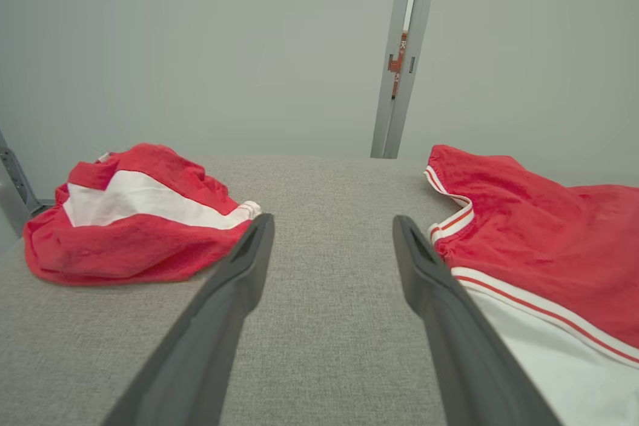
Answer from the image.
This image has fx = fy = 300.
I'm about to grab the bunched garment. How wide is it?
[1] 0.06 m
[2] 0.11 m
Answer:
2
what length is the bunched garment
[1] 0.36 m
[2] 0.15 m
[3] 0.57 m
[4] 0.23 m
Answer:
4
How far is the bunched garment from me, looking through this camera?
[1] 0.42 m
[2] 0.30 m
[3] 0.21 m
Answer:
3
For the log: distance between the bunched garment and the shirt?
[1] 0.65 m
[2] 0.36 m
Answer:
2
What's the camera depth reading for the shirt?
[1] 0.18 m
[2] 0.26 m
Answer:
2
